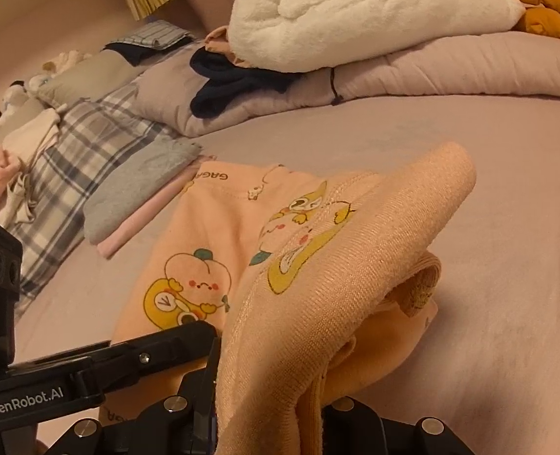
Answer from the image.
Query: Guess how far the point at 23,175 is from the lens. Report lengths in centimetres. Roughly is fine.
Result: Roughly 54 cm.
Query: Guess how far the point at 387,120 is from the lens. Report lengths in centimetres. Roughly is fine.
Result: Roughly 37 cm.
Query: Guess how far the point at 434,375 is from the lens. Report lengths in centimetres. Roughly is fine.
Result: Roughly 13 cm.
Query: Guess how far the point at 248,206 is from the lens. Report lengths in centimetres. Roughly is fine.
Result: Roughly 18 cm.
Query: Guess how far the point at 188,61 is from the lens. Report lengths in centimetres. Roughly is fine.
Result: Roughly 75 cm.
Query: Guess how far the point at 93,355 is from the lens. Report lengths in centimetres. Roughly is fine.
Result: Roughly 9 cm.
